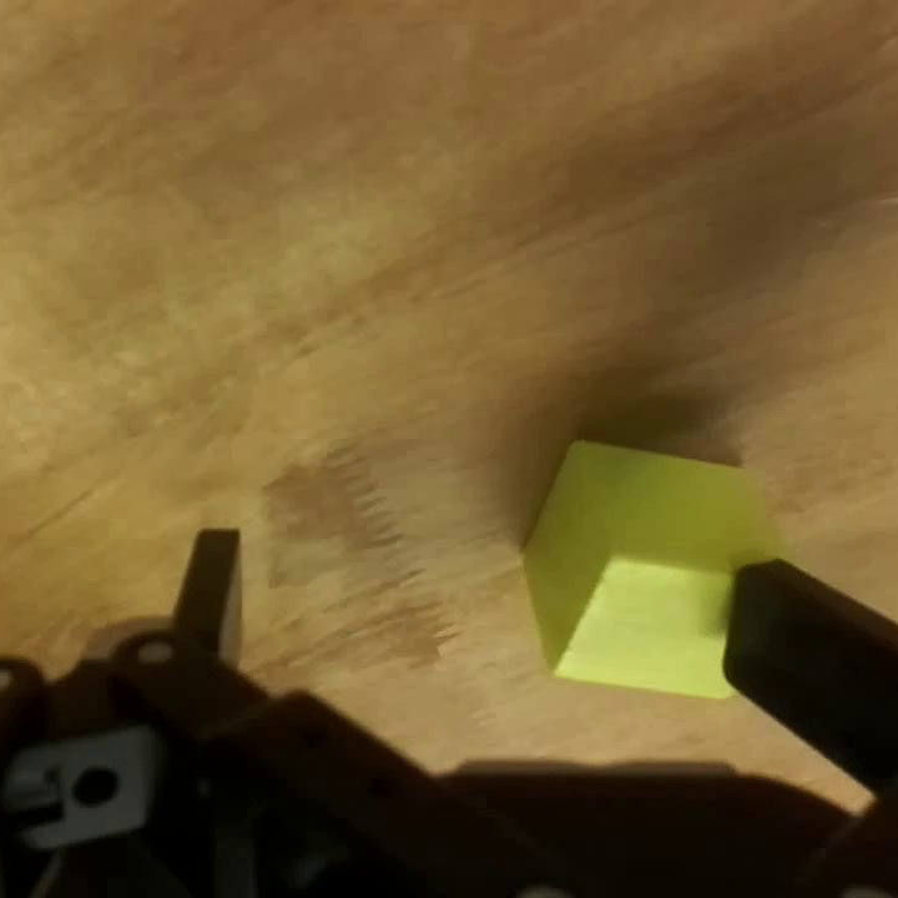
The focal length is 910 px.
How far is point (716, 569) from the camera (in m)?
0.15
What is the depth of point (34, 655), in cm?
19.0
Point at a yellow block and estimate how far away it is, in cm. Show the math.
Pixel: (652, 525)
Endpoints: (630, 684), (669, 457)
Apparent size = sqrt((669 - 630)^2 + (684 - 457)^2) = 230 px
Actual size ≈ 4.1 cm
Distance from the camera = focal length * actual size / apparent size = 910 * 4.1 / 230 = 16.2 cm
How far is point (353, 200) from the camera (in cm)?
14.2
